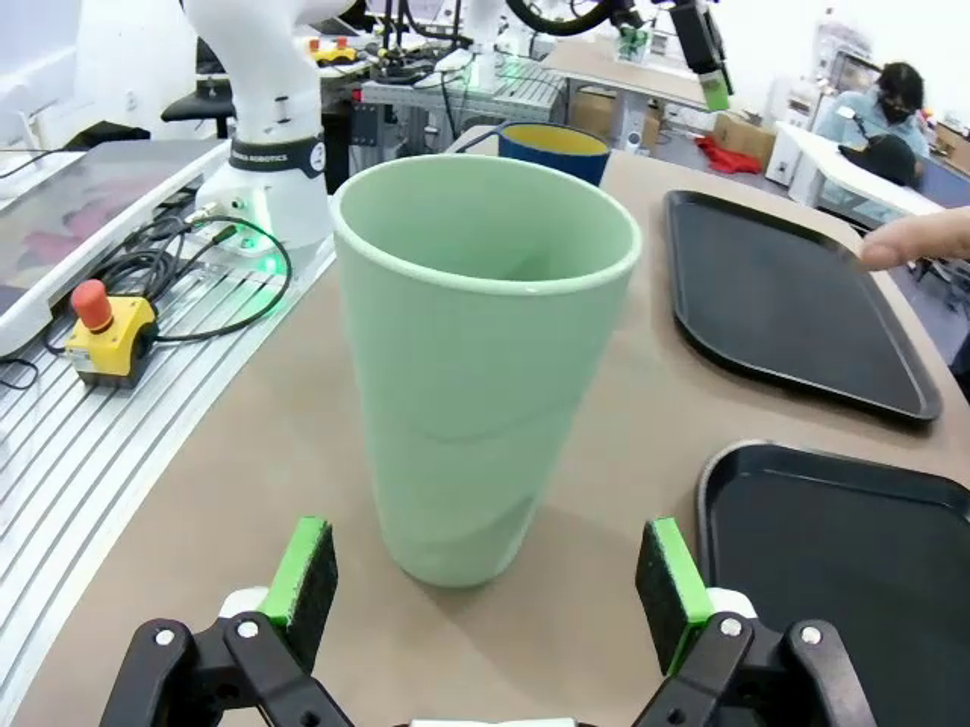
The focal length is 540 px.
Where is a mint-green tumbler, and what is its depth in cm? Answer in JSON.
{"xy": [496, 347], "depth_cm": 12.7}
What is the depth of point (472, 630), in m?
0.209
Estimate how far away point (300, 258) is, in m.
0.662
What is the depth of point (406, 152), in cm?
217.2
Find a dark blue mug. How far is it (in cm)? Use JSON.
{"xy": [570, 155], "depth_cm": 32.2}
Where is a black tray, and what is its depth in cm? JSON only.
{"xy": [776, 302], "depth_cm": 44.5}
